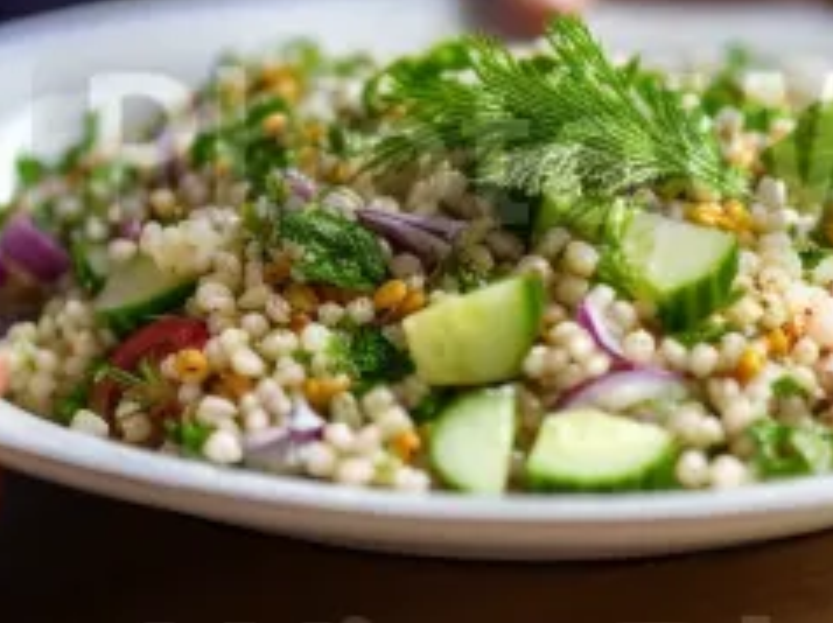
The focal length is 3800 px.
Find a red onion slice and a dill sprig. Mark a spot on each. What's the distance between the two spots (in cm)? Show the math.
Red onion slice: pixel (624, 390), depth ~ 61.7 cm
Dill sprig: pixel (551, 120), depth ~ 65.8 cm
Gap in the image plane ~ 4.6 cm
Depth gap = 65.8 - 61.7 = 4.1 cm
Total distance = sqrt(gap in the image plane**2 + depth gap**2) = sqrt(4.6**2 + 4.1**2) = 6.2 cm
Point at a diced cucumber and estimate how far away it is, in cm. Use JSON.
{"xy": [600, 453], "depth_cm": 60.6}
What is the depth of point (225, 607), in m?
0.62
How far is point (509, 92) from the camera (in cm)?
66.4
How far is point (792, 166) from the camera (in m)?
0.68
